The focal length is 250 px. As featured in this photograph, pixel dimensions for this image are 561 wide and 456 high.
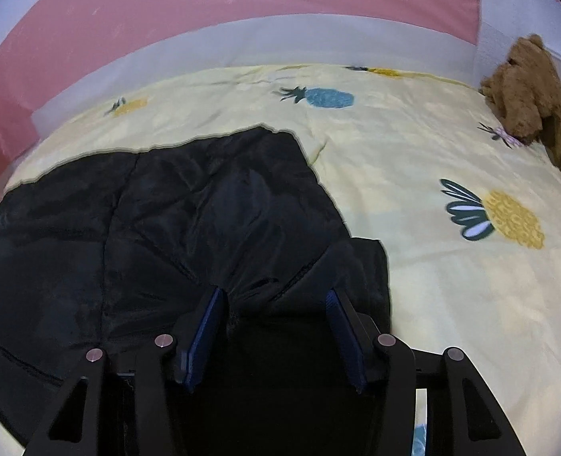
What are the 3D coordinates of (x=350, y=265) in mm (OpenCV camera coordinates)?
(39, 21, 133)

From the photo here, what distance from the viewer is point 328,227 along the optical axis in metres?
0.15

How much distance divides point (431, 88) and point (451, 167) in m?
0.43

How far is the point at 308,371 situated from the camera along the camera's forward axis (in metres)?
0.11

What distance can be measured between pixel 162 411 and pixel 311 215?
12.7 centimetres

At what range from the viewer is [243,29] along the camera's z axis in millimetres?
495

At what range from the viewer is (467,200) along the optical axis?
228mm

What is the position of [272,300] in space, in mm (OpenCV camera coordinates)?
(-4, 39, 129)

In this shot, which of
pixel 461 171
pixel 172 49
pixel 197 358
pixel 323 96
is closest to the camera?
pixel 197 358

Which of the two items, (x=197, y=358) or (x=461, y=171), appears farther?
(x=461, y=171)

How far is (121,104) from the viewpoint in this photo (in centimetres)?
54.7

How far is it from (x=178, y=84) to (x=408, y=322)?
0.72 m

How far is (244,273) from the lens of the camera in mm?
132

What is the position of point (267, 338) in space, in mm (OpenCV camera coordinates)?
(-6, 59, 123)

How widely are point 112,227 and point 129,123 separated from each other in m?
0.46

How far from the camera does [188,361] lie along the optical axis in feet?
0.20

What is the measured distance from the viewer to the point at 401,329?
5.73 inches

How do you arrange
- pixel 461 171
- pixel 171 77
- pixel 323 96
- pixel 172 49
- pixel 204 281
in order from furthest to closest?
pixel 171 77
pixel 172 49
pixel 323 96
pixel 461 171
pixel 204 281

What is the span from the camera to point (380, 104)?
1.390ft

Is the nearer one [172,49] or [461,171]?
[461,171]

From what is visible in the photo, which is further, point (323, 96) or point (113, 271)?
point (323, 96)

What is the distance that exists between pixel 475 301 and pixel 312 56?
68.1 cm

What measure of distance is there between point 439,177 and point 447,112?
0.33 m
